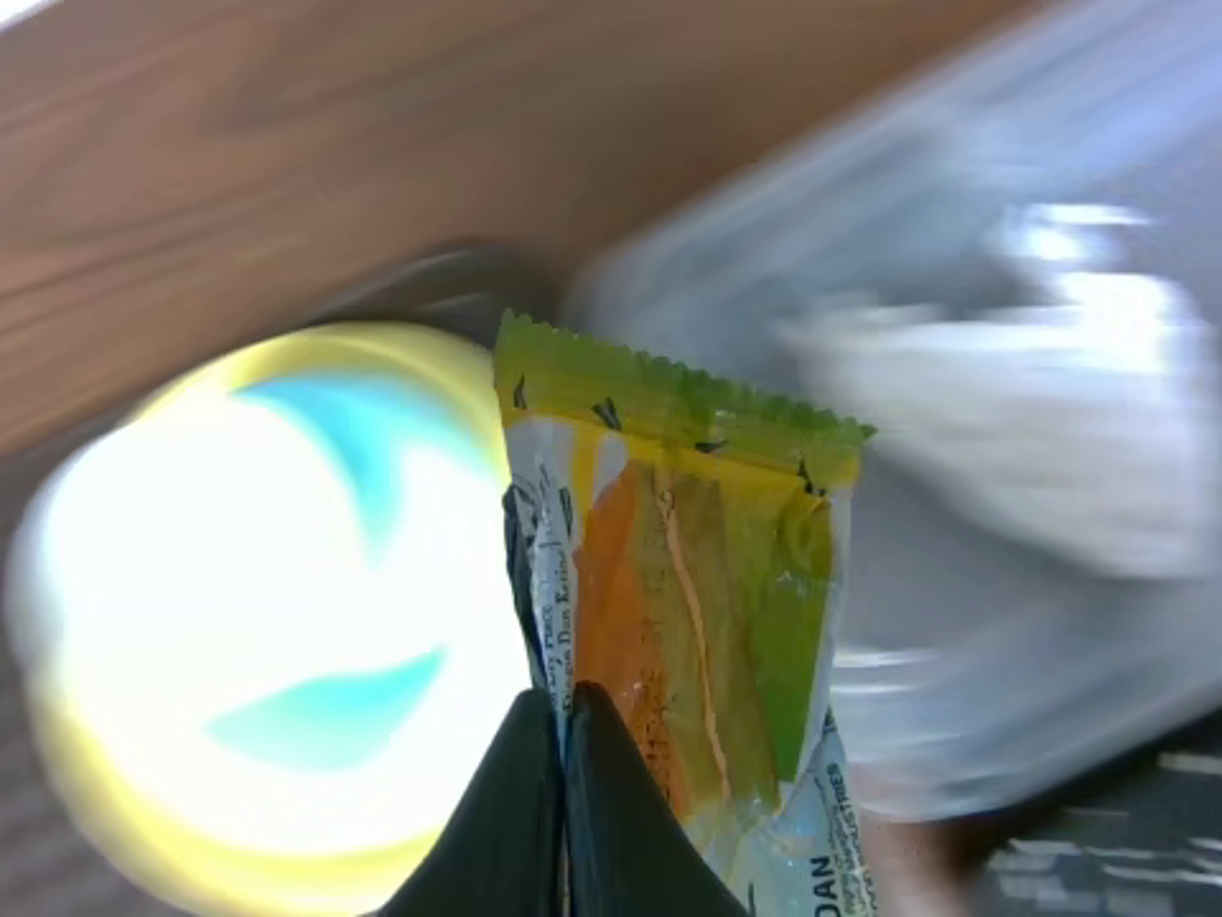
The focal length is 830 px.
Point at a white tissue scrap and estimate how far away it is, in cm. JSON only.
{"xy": [1052, 406], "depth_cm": 25.7}
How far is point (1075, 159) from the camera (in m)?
0.272
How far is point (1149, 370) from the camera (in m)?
0.255
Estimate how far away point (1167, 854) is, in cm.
22.8
